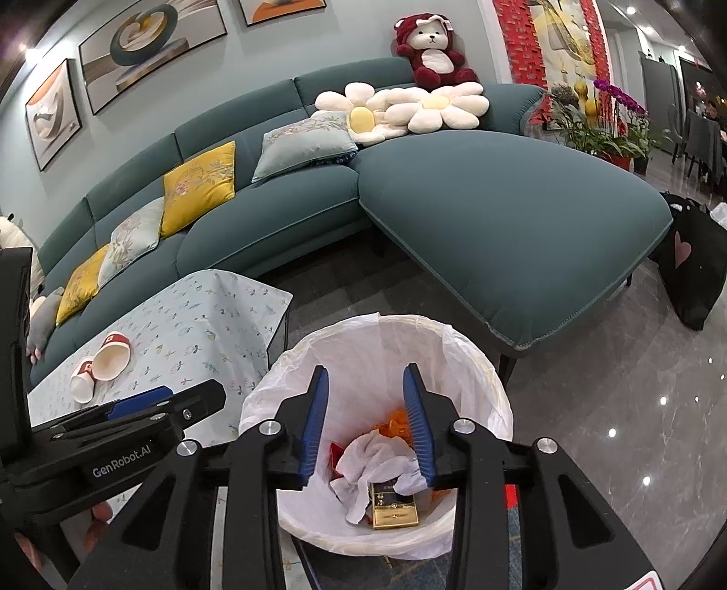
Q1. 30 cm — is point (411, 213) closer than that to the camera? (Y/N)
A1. N

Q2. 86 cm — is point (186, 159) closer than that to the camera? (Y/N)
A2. N

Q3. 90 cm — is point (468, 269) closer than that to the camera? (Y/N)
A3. Y

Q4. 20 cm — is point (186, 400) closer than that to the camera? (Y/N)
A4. Y

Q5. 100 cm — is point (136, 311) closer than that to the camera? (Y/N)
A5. Y

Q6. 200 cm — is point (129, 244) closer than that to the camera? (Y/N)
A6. Y

